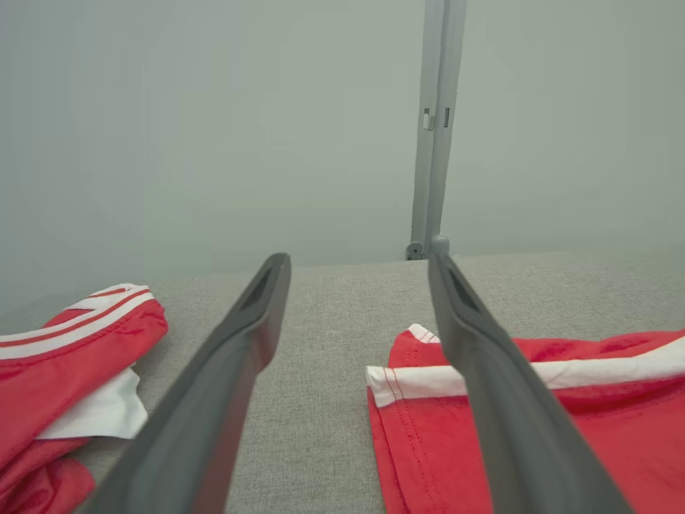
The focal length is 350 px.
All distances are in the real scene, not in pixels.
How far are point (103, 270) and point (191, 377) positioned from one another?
0.76 metres

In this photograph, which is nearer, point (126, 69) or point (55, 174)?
point (126, 69)

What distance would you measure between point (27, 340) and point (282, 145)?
0.47 meters

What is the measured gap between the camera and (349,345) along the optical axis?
0.28m

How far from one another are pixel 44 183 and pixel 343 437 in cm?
69.0

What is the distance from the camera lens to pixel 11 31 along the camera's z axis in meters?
0.49

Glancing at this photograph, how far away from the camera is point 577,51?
1.917 feet

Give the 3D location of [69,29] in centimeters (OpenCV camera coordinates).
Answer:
(-40.7, -33.9, 49.6)

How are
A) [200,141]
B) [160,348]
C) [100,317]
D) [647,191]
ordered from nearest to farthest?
[100,317], [160,348], [200,141], [647,191]

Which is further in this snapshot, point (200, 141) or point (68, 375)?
point (200, 141)

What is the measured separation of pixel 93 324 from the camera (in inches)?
9.79

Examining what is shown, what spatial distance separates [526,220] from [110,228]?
0.83 m

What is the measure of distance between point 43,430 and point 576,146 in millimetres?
849

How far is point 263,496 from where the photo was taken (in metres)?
0.18

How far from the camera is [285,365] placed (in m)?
0.26

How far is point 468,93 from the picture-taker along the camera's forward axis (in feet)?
2.00

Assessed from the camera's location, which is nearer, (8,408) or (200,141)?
(8,408)

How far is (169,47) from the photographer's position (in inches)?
20.56

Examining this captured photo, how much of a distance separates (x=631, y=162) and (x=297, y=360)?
811 millimetres

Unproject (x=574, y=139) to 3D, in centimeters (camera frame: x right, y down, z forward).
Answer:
(45.7, -23.1, 66.1)

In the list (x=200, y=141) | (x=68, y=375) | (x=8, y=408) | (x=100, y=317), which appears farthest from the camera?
(x=200, y=141)

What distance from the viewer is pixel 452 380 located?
20.6 cm

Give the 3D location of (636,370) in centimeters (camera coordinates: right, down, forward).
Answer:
(18.1, 7.0, 20.7)
